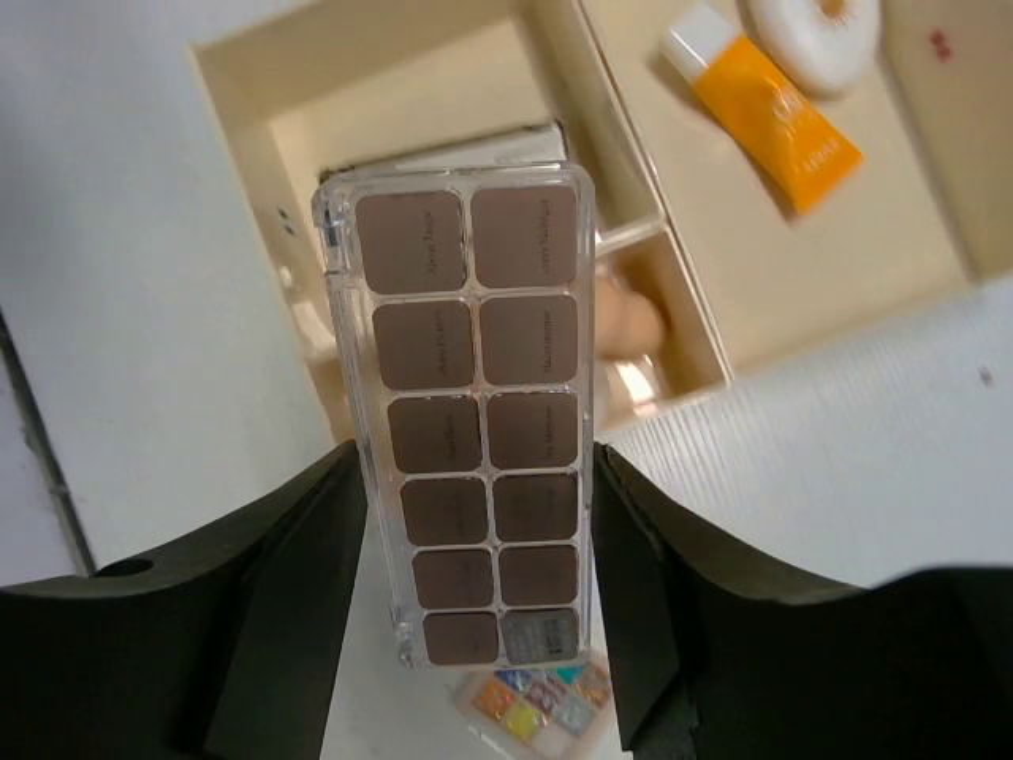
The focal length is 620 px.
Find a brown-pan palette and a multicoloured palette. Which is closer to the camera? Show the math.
Brown-pan palette: pixel (462, 269), depth ≈ 11.7 cm
Multicoloured palette: pixel (532, 713), depth ≈ 32.1 cm
Comparison: 11.7 < 32.1
Closer to the camera: brown-pan palette
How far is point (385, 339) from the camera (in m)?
0.122
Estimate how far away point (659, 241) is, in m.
0.267
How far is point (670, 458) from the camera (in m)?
0.326
